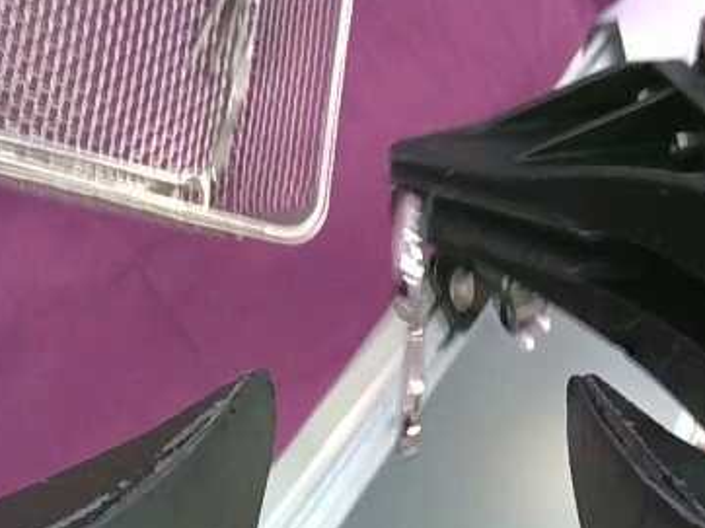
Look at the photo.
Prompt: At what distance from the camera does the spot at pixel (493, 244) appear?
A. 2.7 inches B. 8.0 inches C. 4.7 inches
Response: B

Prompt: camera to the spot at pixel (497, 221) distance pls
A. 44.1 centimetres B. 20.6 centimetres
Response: B

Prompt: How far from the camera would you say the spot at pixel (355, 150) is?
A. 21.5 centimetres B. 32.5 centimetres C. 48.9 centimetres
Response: C

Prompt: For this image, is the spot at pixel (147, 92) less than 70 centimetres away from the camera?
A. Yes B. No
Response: A

